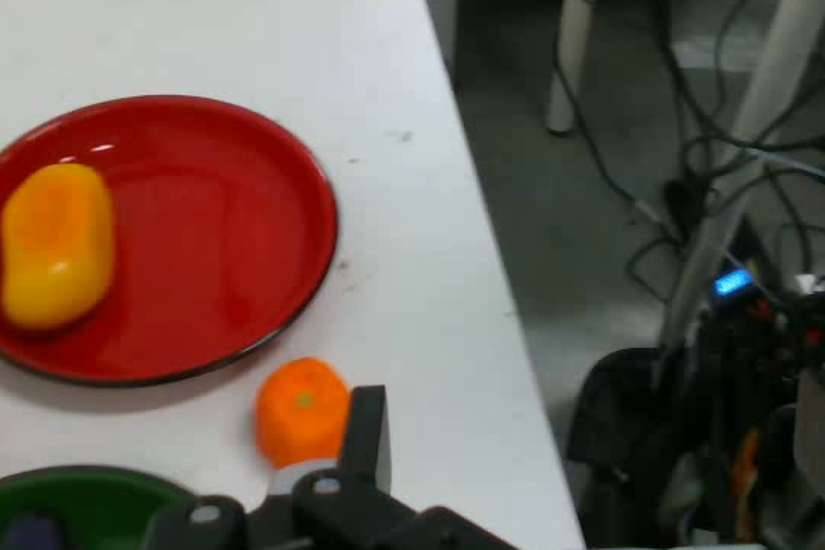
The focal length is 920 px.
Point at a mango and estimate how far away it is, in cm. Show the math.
Location: (58, 247)
Edge pixels: (57, 164), (57, 327)
Apparent span = 327 − 164 = 163 px
Real span ≈ 10.6 cm
Depth = focal length × real span / apparent span = 920 × 10.6 / 163 = 59.8 cm
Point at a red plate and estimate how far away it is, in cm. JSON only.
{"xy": [225, 238], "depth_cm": 63.4}
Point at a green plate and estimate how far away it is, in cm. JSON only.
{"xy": [58, 495], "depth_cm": 49.3}
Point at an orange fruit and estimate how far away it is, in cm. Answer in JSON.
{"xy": [303, 411], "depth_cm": 50.5}
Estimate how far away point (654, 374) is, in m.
1.067
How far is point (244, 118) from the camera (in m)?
0.664
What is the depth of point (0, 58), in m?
0.736
